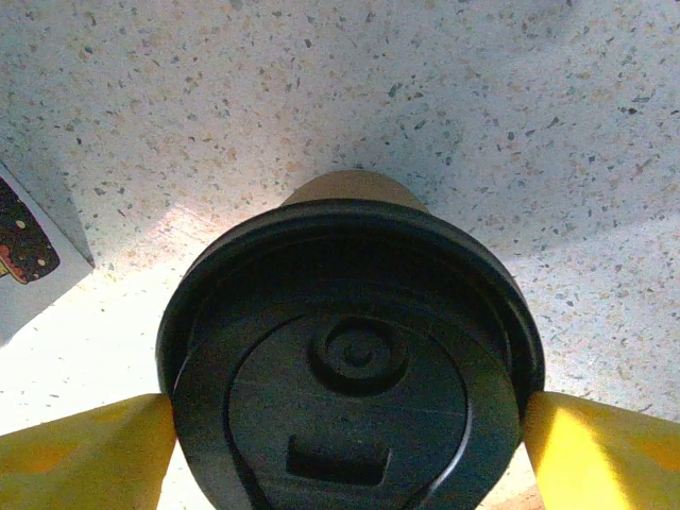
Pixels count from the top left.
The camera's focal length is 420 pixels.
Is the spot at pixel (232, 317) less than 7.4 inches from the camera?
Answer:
yes
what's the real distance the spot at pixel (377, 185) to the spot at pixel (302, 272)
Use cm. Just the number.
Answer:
6.7
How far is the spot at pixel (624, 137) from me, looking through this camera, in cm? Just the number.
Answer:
15.5
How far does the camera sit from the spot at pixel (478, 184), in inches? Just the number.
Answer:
6.5
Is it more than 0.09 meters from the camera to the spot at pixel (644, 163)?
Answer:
yes
